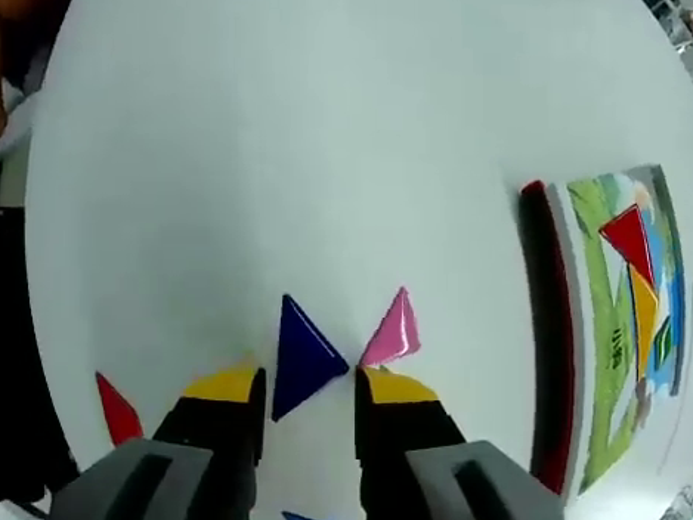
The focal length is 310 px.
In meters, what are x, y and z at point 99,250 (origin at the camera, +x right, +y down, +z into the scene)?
(-0.119, -0.001, 0.118)

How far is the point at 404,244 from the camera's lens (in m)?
0.137

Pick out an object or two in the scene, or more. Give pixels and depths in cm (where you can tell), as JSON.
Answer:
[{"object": "pattern sheet", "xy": [630, 312]}, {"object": "pink triangle", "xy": [392, 331], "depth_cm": 13.3}, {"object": "dark blue triangle", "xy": [305, 356], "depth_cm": 12.5}, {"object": "table", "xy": [319, 90], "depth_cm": 13.7}]

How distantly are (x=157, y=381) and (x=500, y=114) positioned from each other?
0.743ft

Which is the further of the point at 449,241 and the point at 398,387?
the point at 449,241

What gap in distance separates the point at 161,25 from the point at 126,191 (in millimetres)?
115

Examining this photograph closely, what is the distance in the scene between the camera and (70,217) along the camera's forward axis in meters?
0.116

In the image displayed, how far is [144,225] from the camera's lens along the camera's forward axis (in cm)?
12.2

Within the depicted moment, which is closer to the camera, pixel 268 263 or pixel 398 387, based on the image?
pixel 398 387

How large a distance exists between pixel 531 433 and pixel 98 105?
31.8 cm

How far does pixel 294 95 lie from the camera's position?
136mm

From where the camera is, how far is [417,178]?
0.459ft

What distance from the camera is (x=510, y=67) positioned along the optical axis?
15.6 cm

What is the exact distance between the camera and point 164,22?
0.424 feet

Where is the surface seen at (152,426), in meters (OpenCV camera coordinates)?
(-0.090, 0.085, 0.115)

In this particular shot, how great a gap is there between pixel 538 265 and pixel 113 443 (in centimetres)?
24.5

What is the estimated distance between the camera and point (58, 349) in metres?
0.109

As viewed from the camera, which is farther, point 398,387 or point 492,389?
point 492,389
